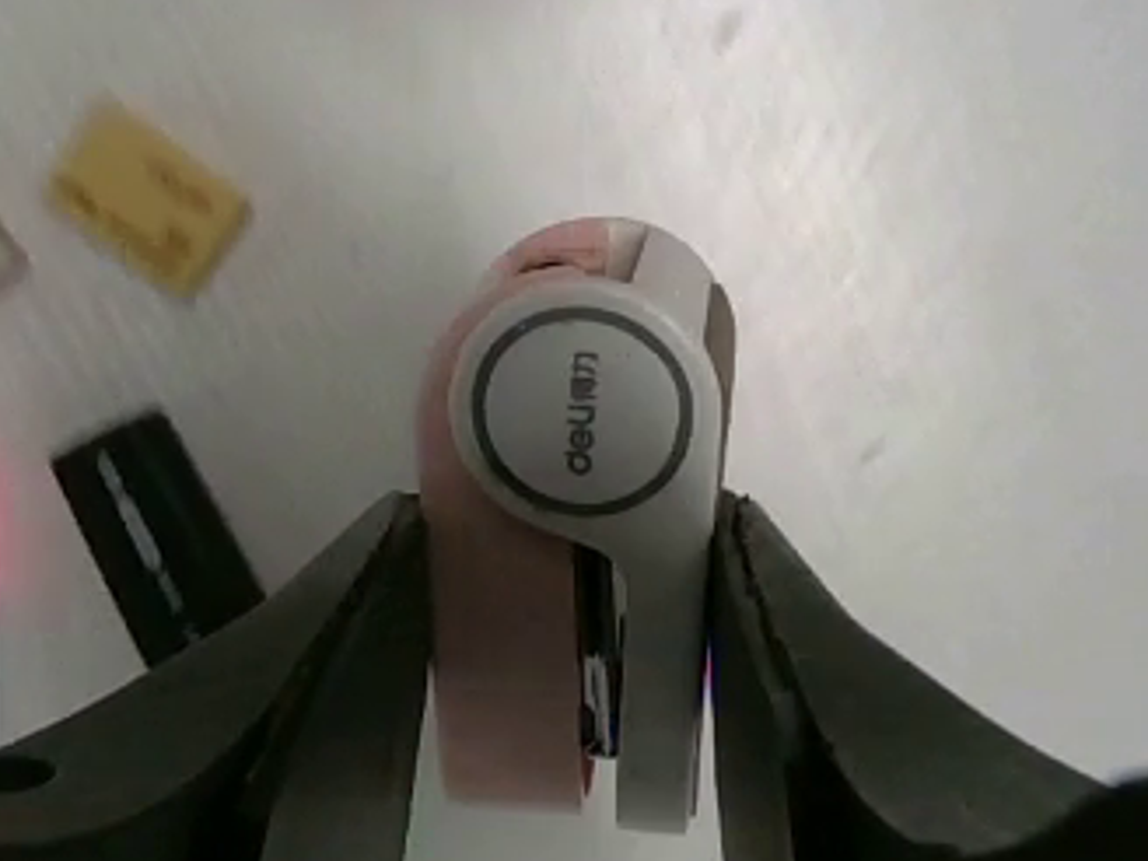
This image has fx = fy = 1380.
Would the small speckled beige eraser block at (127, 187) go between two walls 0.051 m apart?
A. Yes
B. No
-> A. Yes
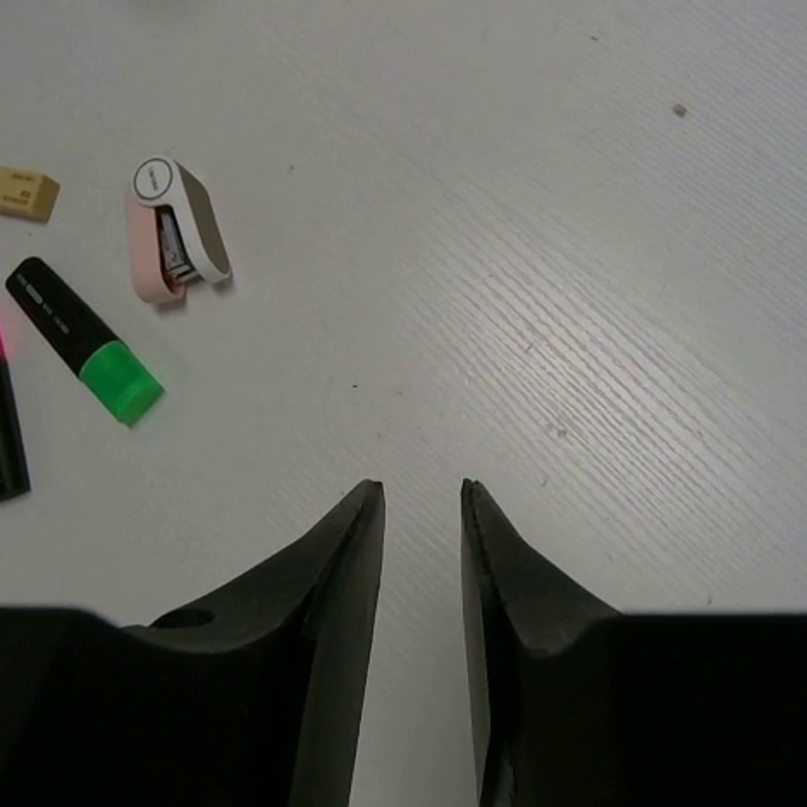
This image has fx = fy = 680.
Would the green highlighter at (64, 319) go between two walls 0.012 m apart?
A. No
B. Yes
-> A. No
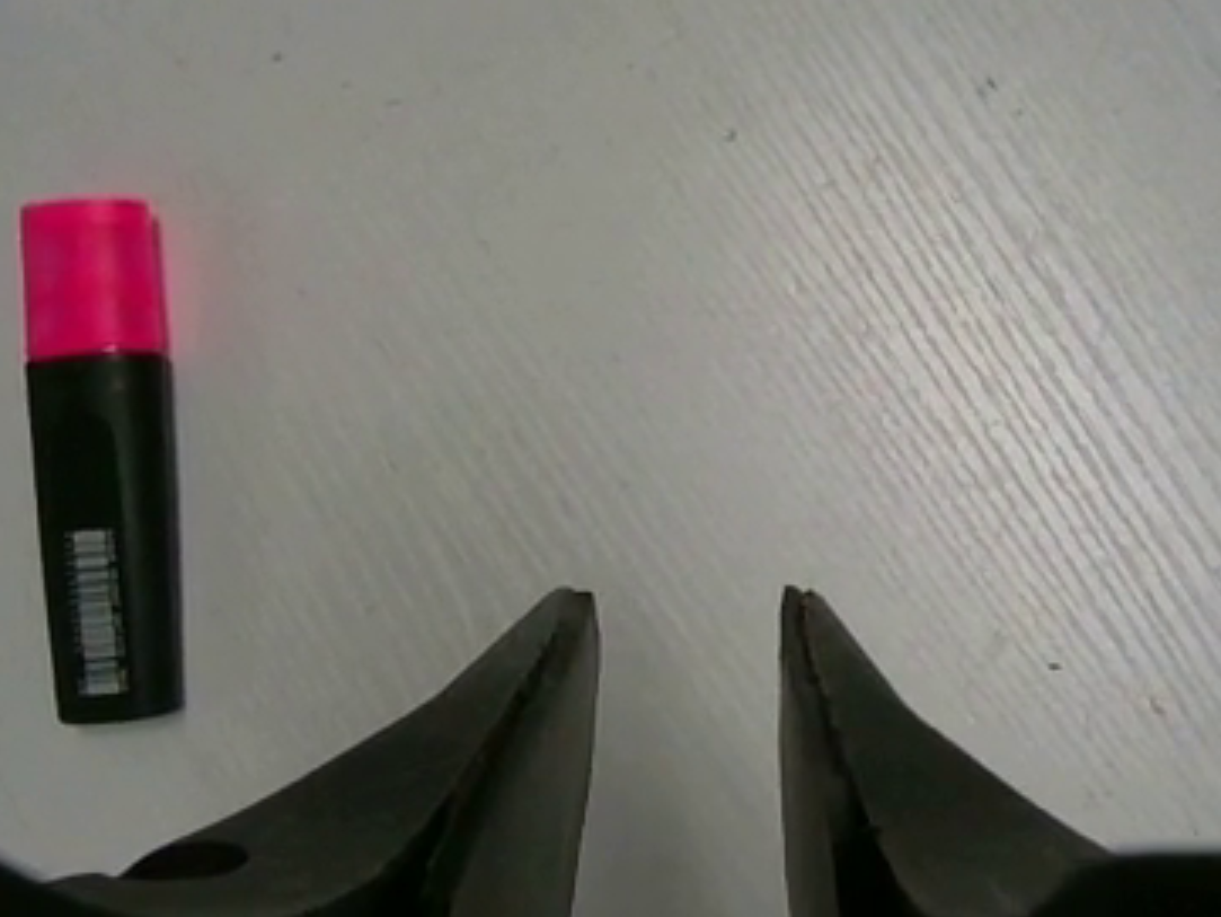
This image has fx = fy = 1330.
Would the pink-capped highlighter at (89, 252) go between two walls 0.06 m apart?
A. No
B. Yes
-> B. Yes
